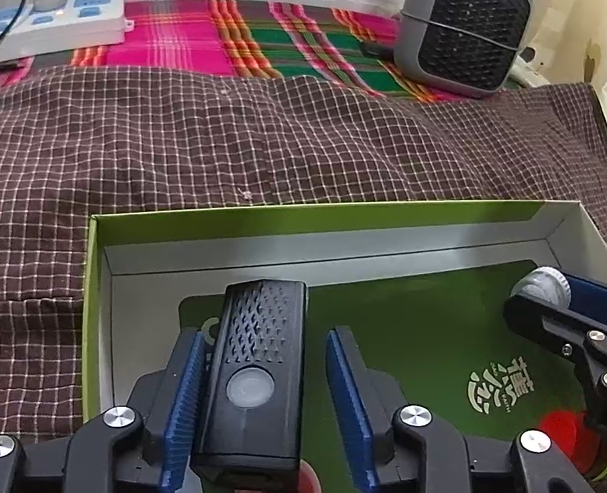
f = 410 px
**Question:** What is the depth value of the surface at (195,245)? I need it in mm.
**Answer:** 140

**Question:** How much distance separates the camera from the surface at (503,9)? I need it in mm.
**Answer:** 272

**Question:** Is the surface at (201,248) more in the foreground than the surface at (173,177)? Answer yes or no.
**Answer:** yes

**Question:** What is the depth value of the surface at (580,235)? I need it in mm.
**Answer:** 194

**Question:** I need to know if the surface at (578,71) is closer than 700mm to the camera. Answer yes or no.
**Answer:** yes

